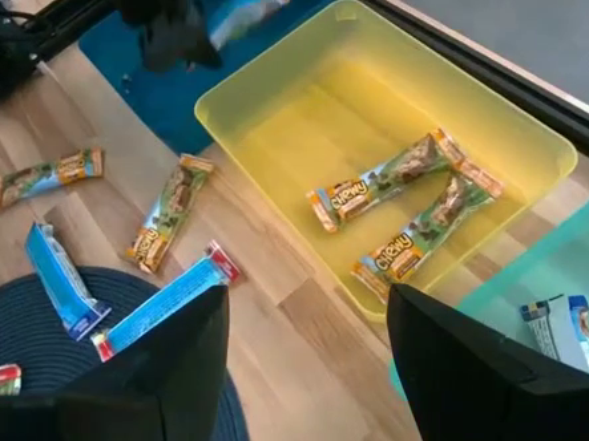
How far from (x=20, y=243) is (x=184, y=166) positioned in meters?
0.196

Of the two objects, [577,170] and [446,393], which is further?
[577,170]

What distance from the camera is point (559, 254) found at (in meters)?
0.341

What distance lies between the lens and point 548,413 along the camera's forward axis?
55 millimetres

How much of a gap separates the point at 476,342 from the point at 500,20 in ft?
5.903

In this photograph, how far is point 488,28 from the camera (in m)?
1.558

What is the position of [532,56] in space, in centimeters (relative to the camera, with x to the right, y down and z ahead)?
(78.5, -54.4, 147.4)

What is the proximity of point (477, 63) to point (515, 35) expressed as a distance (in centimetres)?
134.7

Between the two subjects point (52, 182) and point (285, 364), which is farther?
point (52, 182)

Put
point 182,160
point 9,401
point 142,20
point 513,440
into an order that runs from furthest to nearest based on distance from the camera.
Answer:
point 182,160 → point 142,20 → point 513,440 → point 9,401

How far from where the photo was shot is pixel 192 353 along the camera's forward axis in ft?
0.228

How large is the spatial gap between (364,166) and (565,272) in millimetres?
179

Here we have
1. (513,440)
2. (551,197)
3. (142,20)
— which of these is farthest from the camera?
(551,197)

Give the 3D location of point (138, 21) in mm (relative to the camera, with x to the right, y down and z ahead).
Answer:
(-122, -156, 330)

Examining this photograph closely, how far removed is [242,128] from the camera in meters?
0.440

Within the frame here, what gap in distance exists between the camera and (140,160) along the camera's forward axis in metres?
0.457

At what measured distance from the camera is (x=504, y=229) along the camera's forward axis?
1.154 ft

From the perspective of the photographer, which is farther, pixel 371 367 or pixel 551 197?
pixel 551 197

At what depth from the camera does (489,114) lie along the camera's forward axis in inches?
13.82

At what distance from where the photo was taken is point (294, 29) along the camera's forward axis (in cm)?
40.1

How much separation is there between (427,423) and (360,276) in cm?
26.5

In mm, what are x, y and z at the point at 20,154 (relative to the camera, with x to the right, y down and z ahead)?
(-328, -79, 493)

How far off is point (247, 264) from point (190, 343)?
0.313 meters
